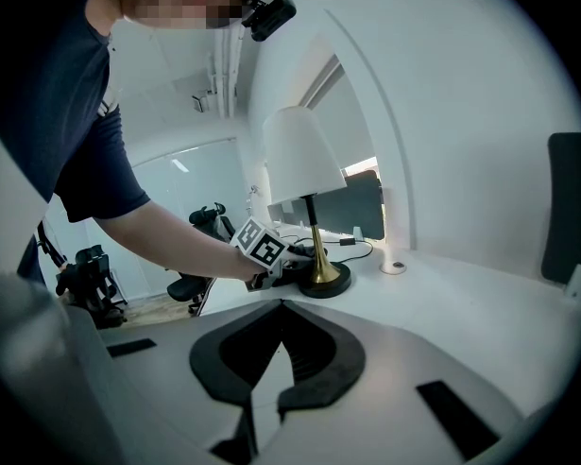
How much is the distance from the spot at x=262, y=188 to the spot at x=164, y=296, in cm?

272.3

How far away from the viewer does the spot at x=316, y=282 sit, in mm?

315

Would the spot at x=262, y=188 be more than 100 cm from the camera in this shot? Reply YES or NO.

YES

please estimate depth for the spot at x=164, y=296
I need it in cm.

196.6

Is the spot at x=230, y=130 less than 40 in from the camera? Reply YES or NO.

NO

